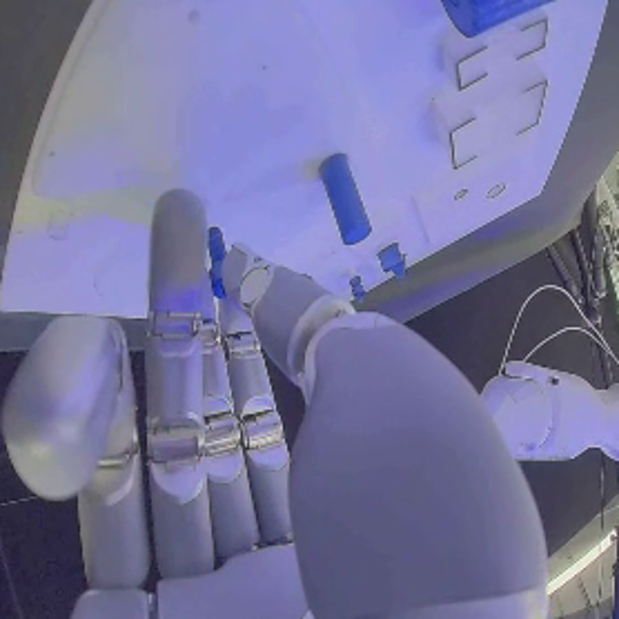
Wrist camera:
Q1. Compared with the spot at x=99, y=259, is the spot at x=174, y=121 closer to the camera? Yes or no?
A1. yes

Q2. Estimate the distance from the camera to the spot at x=326, y=268. In inches, please. Digits only.
A2. 11.9

Q3. Does the spot at x=341, y=219 lie beyond 4 inches of the camera? Yes or no?
A3. yes

Q4. What's the z-distance of the spot at x=170, y=59 from the camera, in inches? Digits only.
A4. 3.7

Q5. Distance from the spot at x=170, y=59 to the spot at x=468, y=214, in inches? Digits only.
A5. 12.0

Q6. How do the spot at x=136, y=74 and the spot at x=468, y=214 compare, which is closer to the camera?
A6. spot at x=136, y=74

